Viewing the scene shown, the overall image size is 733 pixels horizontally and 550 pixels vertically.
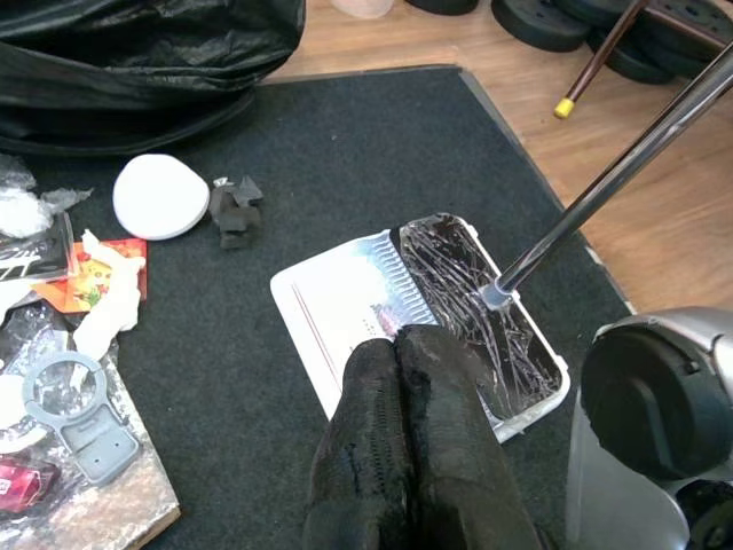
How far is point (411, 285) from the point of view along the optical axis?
0.48 meters

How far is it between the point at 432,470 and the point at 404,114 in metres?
0.72

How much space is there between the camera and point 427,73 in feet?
2.60

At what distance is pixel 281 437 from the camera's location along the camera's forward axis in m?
0.45

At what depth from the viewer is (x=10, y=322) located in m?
0.42

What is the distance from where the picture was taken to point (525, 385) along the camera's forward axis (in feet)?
1.48

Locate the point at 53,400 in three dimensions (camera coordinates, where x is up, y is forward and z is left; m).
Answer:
(-0.108, 0.400, 0.274)

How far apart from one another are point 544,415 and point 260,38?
21.48 inches

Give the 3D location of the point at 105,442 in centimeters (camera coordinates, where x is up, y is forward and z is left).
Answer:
(-14.5, 40.1, 22.9)

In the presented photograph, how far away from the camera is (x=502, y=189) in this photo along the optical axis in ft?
2.26

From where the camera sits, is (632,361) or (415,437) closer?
(415,437)

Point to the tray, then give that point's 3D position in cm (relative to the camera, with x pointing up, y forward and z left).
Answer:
[343,291], at (-1.9, 52.5, 3.1)

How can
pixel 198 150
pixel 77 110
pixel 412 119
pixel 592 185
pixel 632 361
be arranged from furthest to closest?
pixel 412 119
pixel 198 150
pixel 77 110
pixel 592 185
pixel 632 361

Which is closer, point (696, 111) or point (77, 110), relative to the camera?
point (696, 111)

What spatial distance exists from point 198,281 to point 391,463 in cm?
48.9

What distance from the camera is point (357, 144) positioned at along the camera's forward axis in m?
0.67

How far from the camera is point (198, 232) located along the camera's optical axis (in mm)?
542

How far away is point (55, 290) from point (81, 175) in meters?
0.16
